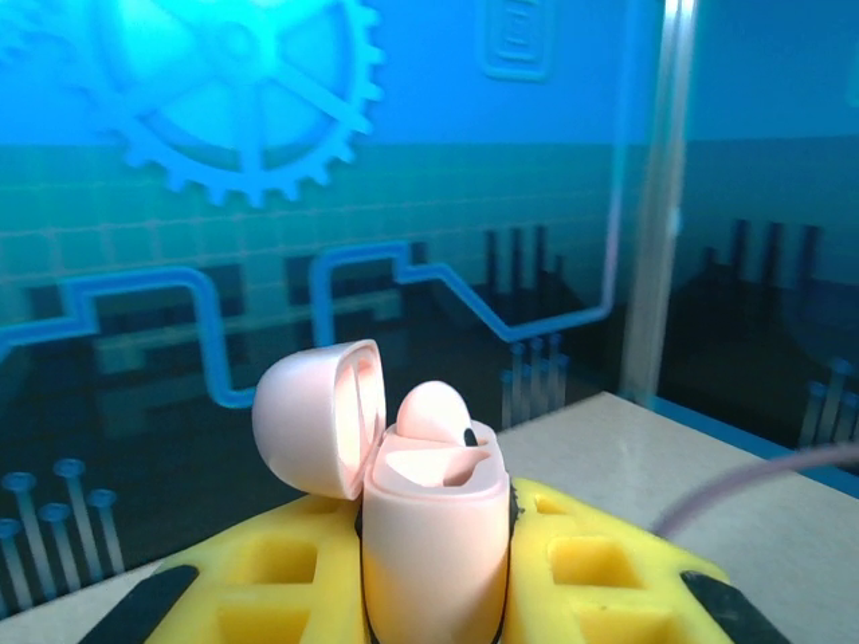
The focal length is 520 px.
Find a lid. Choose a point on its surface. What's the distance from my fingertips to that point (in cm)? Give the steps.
Where the fingertips would meet: pixel (436, 513), depth ≈ 9.3 cm
Lid: pixel (320, 396), depth ≈ 6.9 cm
Ahead = object depth - fingertip depth = 6.9 - 9.3 = -2.4 cm
Right of the fingertips ≈ -1.6 cm
Down from the fingertips ≈ -2.4 cm
Total distance = √(ahead² + right² + down²) = √((-2.4)² + (-1.6)² + (-2.4)²) = 3.8 cm
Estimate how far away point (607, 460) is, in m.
0.69
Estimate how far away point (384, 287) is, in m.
0.61
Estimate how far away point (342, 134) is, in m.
0.54
